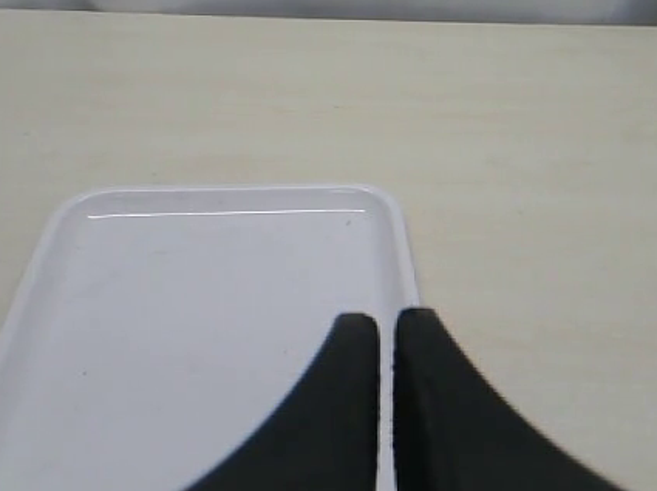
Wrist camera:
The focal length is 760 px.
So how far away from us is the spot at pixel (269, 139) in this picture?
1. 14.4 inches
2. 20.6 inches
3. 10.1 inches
2
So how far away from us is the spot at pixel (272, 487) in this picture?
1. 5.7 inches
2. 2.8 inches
2
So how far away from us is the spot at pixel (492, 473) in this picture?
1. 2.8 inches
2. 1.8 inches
1
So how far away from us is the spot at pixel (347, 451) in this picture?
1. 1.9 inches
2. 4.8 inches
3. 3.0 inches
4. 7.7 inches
3
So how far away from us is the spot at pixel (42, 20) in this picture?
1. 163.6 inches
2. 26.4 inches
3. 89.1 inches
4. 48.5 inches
2
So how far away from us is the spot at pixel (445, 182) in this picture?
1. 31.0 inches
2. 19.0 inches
2
